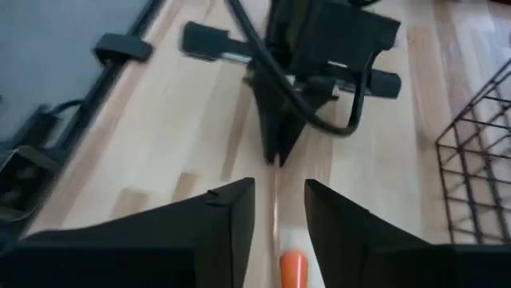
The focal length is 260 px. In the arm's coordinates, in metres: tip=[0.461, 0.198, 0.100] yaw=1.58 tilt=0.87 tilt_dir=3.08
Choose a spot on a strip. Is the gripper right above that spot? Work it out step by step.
Strip: pixel (276, 200)
Going straight down, the gripper lands at: (257, 238)
Error right in the image ≈ 0.016 m
Error up in the image ≈ 0.031 m
Image right, in the arm's axes = (cos(yaw), sin(yaw)) = (cos(1.58), sin(1.58)) = (-0.009, 1.000)
Image up, in the arm's axes = (-sin(yaw), cos(yaw)) = (-1.000, -0.009)
Move = error right × image right + error up × image up = 0.016 × (-0.009, 1.000) + 0.031 × (-1.000, -0.009) = (-0.031, 0.016) m
New position = tip + move = (0.461, 0.198) + (-0.031, 0.016) = (0.430, 0.214) m
Distance to move = √((-0.031)² + 0.016²) = 0.035 m
Lined up (within 0.02 m)? 0.035 ≥ 0.02, so no
